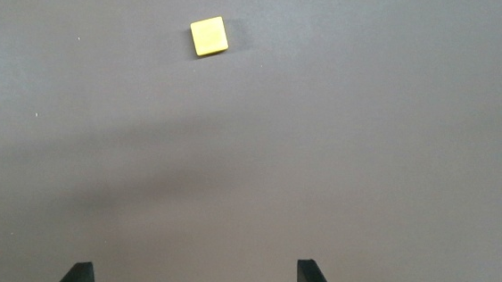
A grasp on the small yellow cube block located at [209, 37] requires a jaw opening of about 48 mm.
